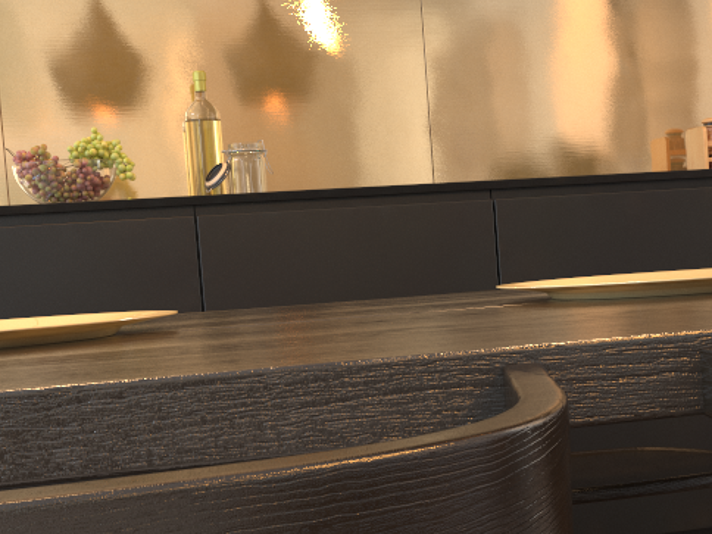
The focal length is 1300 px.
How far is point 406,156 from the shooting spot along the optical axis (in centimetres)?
349

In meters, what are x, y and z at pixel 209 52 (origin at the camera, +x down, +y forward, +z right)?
(-0.54, 3.42, -0.37)

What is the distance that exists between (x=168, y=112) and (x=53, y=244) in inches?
32.4

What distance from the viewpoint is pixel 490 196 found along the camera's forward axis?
2.83 m

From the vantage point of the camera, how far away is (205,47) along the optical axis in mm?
3417

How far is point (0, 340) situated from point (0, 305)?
63.5 inches

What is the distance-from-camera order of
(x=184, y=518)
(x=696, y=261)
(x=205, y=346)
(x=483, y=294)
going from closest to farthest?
1. (x=184, y=518)
2. (x=205, y=346)
3. (x=483, y=294)
4. (x=696, y=261)

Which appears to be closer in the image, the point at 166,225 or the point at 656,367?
the point at 656,367

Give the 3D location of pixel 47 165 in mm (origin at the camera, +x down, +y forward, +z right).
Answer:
(-207, 2805, -633)

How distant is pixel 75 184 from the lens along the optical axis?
2.83 m

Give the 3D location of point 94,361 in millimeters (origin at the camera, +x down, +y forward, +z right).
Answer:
(59, 830, -161)

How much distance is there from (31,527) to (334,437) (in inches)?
12.3

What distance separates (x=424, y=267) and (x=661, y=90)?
3.91 feet

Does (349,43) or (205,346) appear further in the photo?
(349,43)

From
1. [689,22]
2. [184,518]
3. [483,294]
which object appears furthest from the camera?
[689,22]

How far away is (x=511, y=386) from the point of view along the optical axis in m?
0.59

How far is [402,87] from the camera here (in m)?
3.49

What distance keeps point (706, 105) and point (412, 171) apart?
2.86 ft

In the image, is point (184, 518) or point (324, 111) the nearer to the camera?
point (184, 518)

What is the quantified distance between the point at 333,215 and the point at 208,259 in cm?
27

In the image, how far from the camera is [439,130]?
3.50m

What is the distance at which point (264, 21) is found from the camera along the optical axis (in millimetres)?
3439

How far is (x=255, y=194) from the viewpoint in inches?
107
